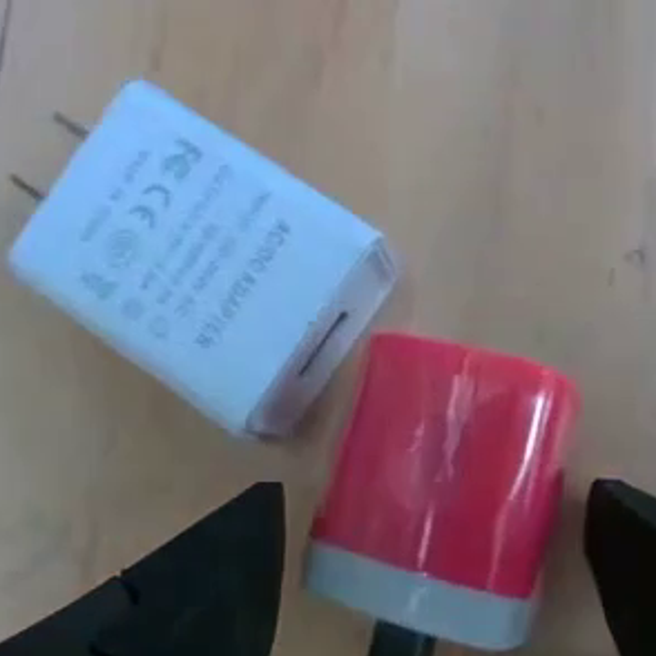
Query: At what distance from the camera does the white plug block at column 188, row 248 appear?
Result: 10.2 centimetres
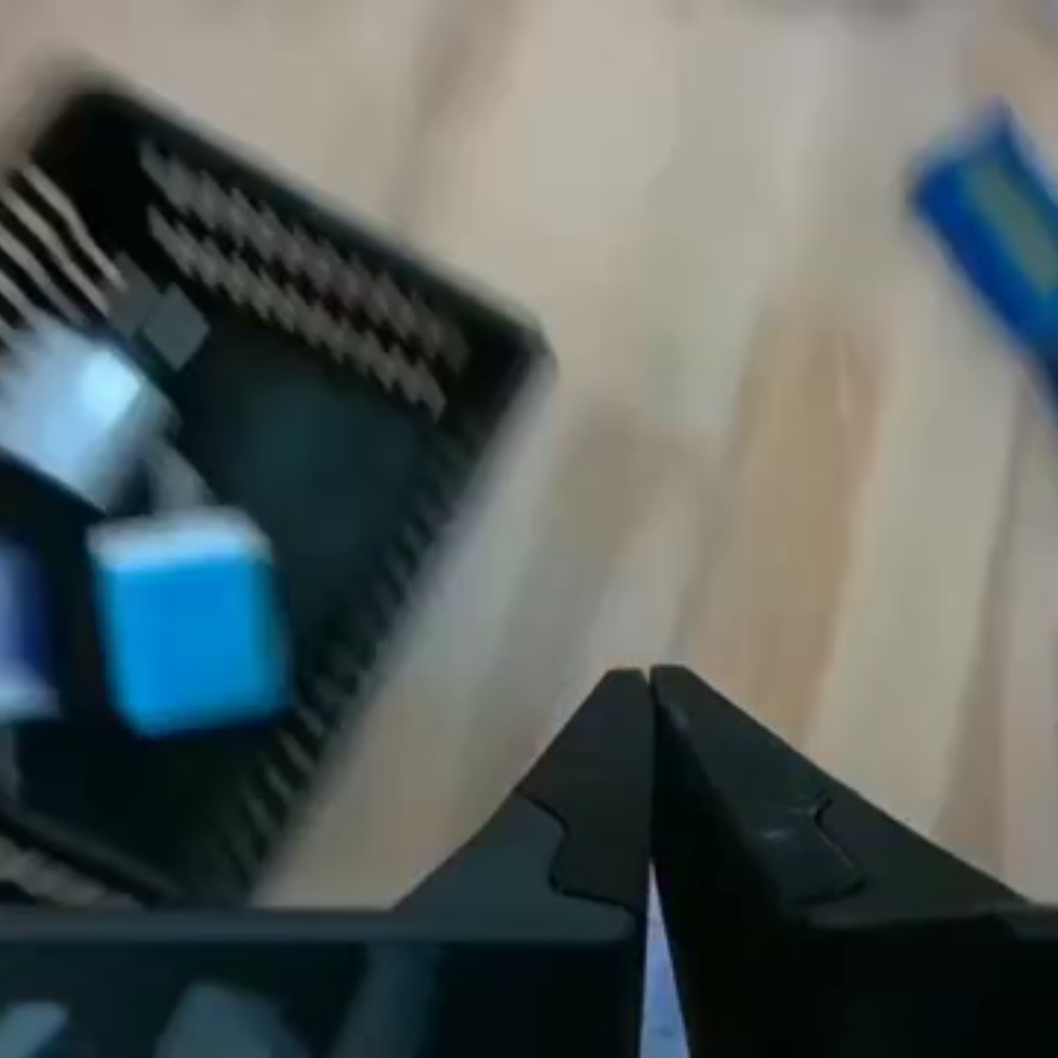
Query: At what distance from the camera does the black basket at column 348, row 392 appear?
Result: 23.9 centimetres
